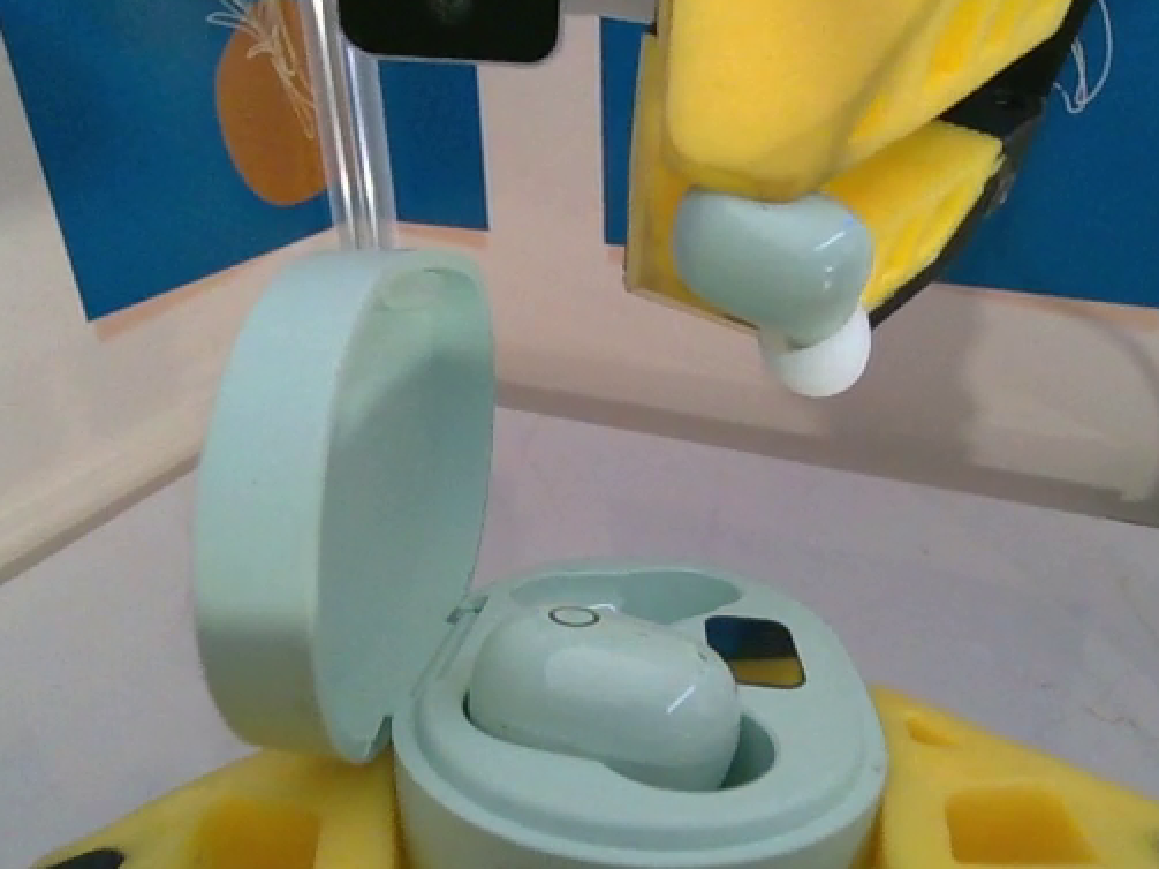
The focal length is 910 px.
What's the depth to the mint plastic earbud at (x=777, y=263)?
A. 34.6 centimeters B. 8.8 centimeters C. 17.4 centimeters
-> B. 8.8 centimeters
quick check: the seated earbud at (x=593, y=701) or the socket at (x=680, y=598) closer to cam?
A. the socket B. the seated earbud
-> B. the seated earbud
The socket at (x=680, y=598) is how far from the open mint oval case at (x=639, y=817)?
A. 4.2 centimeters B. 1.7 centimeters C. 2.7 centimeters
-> A. 4.2 centimeters
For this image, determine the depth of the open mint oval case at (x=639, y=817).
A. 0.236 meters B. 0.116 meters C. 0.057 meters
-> C. 0.057 meters
